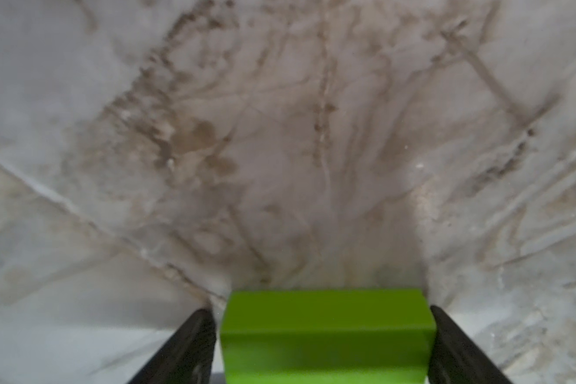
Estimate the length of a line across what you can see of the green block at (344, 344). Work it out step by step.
True span ~ 6.0 cm
Endpoints: (221, 346), (433, 343)
Apparent span = sqrt((433 - 221)**2 + (346 - 343)**2) = 212 px
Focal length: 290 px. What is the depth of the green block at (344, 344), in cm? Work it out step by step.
Depth = focal length * true span / apparent span = 290 * 6.0 / 212 = 8.2 cm
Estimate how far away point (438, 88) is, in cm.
7.1
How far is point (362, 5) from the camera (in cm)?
6.4
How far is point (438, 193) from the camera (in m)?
0.082
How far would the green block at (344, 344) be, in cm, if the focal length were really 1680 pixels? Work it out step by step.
Depth = focal length * true span / apparent span = 1680 * 6.0 / 212 = 47.5 cm
